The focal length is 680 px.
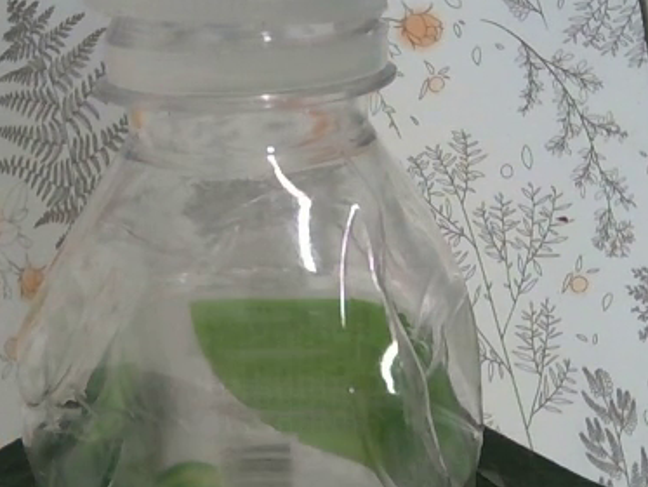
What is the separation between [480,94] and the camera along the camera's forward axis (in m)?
0.344

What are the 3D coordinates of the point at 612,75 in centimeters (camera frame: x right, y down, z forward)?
(13.4, -7.7, 33.4)

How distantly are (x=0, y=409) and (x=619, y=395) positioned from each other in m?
0.324

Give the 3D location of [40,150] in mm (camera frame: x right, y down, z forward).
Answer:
(-164, -54, 386)

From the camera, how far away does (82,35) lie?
0.390m

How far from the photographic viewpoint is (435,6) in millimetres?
354

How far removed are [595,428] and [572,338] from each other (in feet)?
0.138

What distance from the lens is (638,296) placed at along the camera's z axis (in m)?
0.319

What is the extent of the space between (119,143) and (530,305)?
9.18 inches

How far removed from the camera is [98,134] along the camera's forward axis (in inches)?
14.97

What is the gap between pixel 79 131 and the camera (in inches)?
15.09

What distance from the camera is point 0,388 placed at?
0.371 metres

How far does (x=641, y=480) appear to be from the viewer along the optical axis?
0.308 metres

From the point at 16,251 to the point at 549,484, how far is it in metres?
0.364

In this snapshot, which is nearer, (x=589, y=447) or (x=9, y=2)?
(x=589, y=447)

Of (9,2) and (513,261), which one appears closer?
(513,261)

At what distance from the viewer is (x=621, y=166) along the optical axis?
1.075 ft

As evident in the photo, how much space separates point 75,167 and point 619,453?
1.032 ft

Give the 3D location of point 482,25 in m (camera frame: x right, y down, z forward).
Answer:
(0.077, -0.106, 0.348)

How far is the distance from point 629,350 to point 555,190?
0.081 metres
